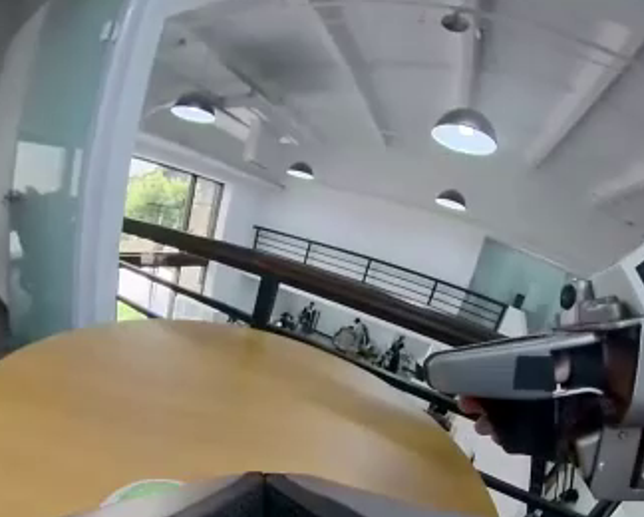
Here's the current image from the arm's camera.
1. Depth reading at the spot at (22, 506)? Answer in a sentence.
The camera sees the spot at (22, 506) at a depth of 15.1cm.
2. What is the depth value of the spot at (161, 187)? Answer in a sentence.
The spot at (161, 187) appears at a camera distance of 510.1cm.
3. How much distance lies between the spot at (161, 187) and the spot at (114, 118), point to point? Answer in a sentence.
A string stretched from the spot at (161, 187) to the spot at (114, 118) would measure 472.1cm.
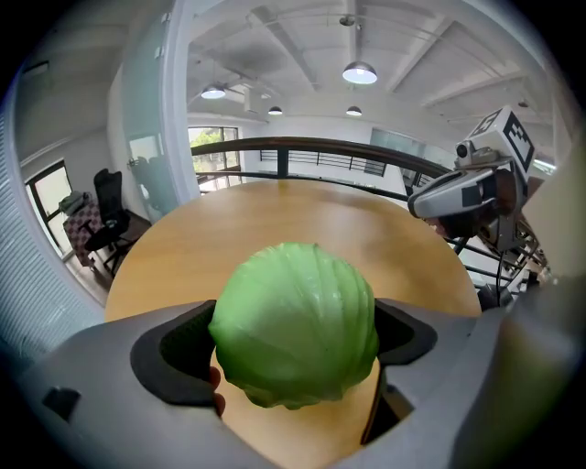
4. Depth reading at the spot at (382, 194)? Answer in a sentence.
The camera sees the spot at (382, 194) at a depth of 66.0cm.
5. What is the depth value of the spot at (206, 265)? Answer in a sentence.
The spot at (206, 265) appears at a camera distance of 23.8cm.
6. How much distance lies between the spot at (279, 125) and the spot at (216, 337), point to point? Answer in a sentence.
A string stretched from the spot at (279, 125) to the spot at (216, 337) would measure 706.2cm.
